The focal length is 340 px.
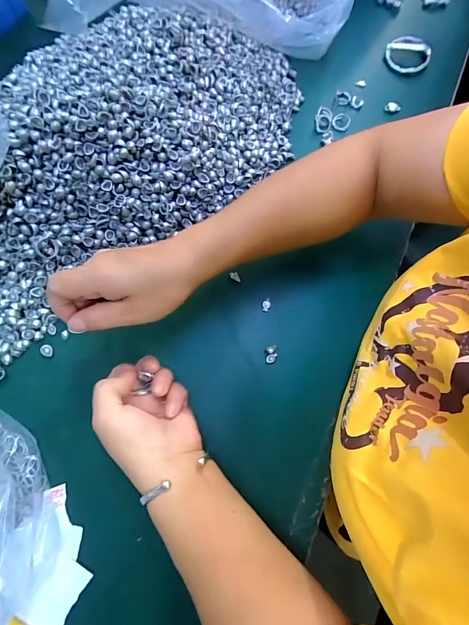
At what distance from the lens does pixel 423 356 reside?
0.720ft

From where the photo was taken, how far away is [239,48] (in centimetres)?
41.7

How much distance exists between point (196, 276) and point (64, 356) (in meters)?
0.170

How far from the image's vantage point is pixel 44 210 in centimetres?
34.5

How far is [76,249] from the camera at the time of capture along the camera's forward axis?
0.354 metres

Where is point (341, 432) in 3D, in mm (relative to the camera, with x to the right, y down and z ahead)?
(81, 91, 254)

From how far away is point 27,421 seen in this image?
31.9cm

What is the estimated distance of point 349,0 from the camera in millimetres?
396

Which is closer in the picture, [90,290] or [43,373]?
[90,290]

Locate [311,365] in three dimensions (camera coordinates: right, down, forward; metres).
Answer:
(0.080, 0.056, 0.351)

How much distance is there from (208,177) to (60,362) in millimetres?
252

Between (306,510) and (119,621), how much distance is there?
0.579 feet

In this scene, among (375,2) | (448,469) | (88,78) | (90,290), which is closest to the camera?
(448,469)

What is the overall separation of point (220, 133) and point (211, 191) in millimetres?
71

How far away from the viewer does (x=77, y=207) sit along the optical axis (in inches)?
13.98

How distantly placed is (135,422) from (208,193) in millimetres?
257

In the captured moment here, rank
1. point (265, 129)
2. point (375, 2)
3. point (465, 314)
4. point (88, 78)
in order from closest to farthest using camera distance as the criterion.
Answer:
point (465, 314) < point (88, 78) < point (265, 129) < point (375, 2)

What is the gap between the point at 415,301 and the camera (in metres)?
0.264

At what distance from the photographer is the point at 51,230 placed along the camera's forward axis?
34.9cm

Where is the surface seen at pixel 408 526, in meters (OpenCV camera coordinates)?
(0.087, 0.106, 0.167)

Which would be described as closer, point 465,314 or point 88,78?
point 465,314

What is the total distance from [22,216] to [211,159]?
0.208 metres

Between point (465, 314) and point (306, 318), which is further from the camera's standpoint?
point (306, 318)
